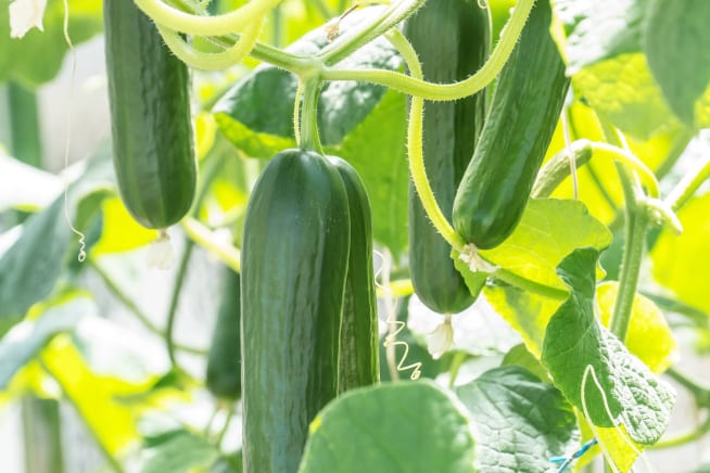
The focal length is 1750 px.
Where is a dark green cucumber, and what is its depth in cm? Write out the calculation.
Location: (358, 289)
Edge pixels: (347, 163), (358, 386)
Size in the image = sqrt((358 - 347)^2 + (386 - 163)^2) = 223 px
Actual size ≈ 9.0 cm
Depth = focal length * actual size / size in the image = 1750 * 9.0 / 223 = 70.6 cm
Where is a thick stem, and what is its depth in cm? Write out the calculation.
Location: (629, 255)
Edge pixels: (622, 340), (631, 175)
Size in the image = sqrt((631 - 622)^2 + (340 - 175)^2) = 165 px
Actual size ≈ 7.2 cm
Depth = focal length * actual size / size in the image = 1750 * 7.2 / 165 = 76.4 cm
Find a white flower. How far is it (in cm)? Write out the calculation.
Location: (441, 339)
Edge pixels: (433, 358), (451, 316)
Size in the image = sqrt((451 - 433)^2 + (358 - 316)^2) = 46 px
Actual size ≈ 2.0 cm
Depth = focal length * actual size / size in the image = 1750 * 2.0 / 46 = 76.1 cm
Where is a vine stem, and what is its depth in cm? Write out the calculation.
Location: (417, 146)
Edge pixels: (397, 29), (454, 248)
Size in the image = sqrt((454 - 397)^2 + (248 - 29)^2) = 226 px
Actual size ≈ 9.0 cm
Depth = focal length * actual size / size in the image = 1750 * 9.0 / 226 = 69.7 cm
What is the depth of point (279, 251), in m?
0.663
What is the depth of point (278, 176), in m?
0.671
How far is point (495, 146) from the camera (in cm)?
68.6
